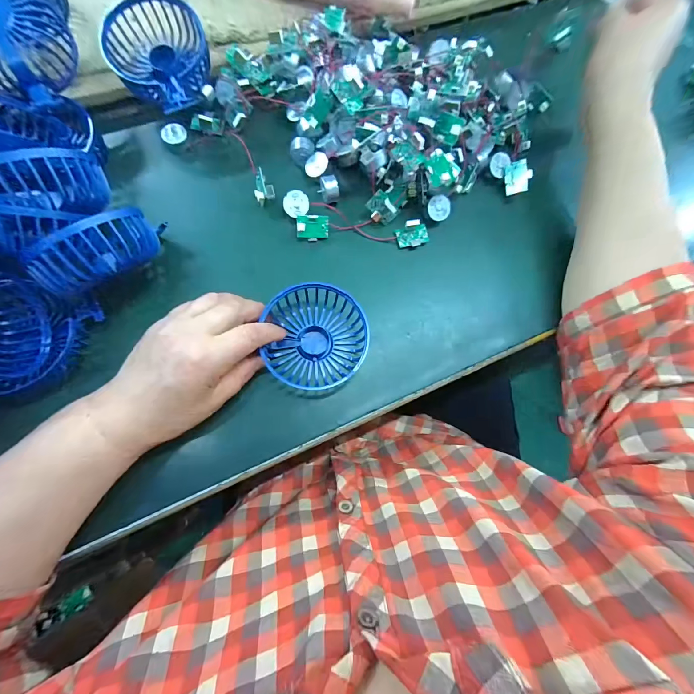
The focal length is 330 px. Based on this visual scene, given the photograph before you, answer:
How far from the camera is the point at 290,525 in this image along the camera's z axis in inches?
11.12

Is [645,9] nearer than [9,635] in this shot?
No

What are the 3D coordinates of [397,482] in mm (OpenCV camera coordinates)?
(47, 125, 299)

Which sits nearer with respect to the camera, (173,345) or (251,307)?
(173,345)

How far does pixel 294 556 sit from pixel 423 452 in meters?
0.152

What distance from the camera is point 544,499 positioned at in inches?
8.74

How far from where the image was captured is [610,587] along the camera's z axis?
164 millimetres

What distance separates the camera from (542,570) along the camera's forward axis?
0.176 m

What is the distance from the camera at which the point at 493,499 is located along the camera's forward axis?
0.258 meters

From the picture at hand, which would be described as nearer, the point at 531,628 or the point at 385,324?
the point at 531,628

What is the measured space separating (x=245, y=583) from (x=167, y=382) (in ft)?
0.519

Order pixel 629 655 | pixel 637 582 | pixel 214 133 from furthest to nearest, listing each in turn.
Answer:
pixel 214 133
pixel 637 582
pixel 629 655

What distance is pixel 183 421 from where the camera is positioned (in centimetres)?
23.3

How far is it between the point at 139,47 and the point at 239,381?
344 mm

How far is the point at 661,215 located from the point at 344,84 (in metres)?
0.290

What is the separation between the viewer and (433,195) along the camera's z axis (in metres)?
0.320

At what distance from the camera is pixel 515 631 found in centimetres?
16.7

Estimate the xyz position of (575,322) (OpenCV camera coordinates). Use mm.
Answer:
(205, -22, 293)

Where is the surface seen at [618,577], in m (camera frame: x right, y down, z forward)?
(0.137, 0.117, 0.165)

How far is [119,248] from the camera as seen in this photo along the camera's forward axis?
0.245m

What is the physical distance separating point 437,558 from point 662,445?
0.516 feet

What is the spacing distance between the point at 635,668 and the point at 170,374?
274 millimetres

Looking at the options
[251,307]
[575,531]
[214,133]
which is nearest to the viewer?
[575,531]
